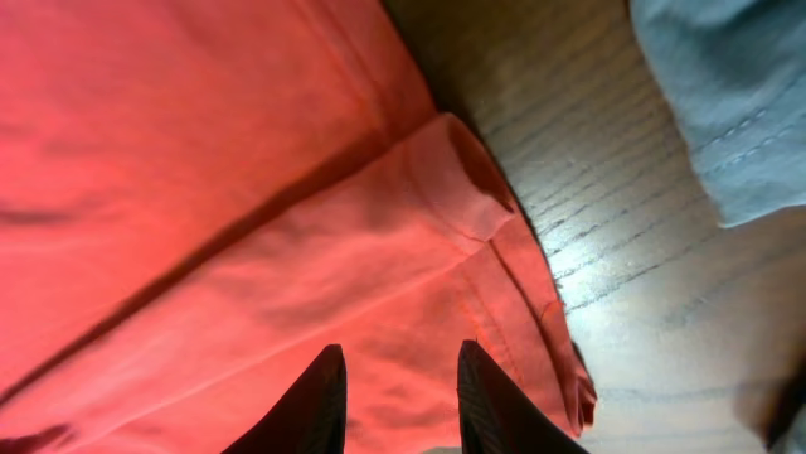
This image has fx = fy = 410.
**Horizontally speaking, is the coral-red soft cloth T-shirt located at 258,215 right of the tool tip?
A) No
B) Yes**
A

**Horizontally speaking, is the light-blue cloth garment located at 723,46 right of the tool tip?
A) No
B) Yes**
B

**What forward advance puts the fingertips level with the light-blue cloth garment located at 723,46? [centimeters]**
2.1 cm

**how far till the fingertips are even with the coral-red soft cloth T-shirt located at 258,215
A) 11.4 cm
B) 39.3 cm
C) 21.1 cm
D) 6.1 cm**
D

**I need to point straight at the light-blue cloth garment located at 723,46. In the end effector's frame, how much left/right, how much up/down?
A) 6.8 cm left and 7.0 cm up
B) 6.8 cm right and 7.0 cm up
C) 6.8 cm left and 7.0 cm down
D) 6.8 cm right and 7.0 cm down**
B

